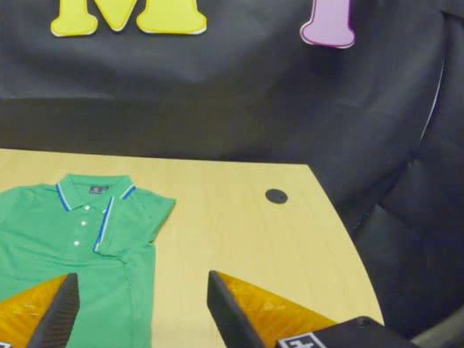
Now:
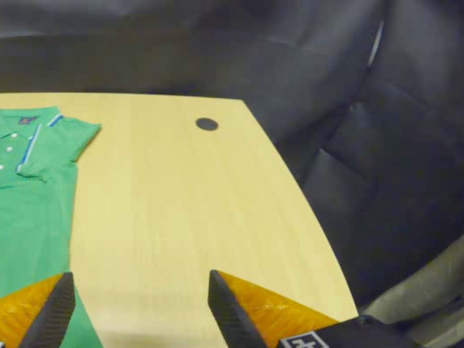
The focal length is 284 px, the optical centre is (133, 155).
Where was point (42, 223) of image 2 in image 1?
[124, 309]
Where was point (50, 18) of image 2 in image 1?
[121, 80]
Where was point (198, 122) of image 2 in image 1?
[268, 194]
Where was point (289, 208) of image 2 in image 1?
[351, 287]
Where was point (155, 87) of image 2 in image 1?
[226, 152]
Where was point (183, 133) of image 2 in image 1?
[254, 207]
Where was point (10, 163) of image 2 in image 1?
[86, 240]
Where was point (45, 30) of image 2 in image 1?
[115, 92]
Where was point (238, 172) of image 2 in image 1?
[308, 251]
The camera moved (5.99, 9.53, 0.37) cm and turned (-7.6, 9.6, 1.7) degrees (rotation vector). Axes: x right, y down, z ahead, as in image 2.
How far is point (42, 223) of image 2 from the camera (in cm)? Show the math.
Same point in image 1: (124, 309)
Lens distortion: too large to triangulate
Depth by eye: about 38.0 cm
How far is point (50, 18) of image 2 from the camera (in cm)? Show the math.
Same point in image 1: (121, 80)
Lens distortion: too large to triangulate
Depth by eye: about 59.5 cm
